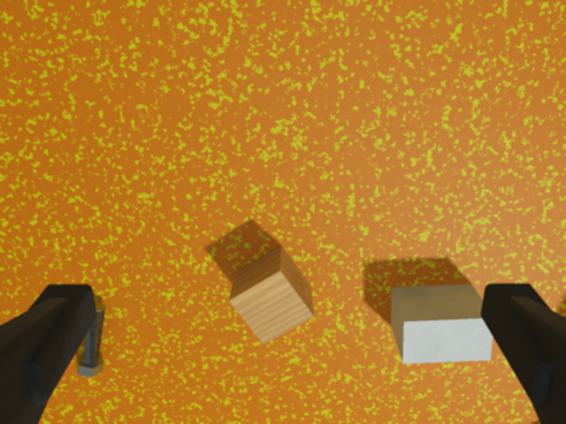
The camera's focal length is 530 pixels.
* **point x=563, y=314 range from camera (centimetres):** 27.2
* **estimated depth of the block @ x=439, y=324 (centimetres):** 23.9
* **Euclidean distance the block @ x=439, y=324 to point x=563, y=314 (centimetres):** 8.0
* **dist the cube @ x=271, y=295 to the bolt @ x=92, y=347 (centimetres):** 10.3
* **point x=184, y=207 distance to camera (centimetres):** 25.3
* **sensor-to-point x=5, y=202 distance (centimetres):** 25.3
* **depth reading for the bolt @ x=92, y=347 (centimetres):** 27.1
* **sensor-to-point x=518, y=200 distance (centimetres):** 25.0
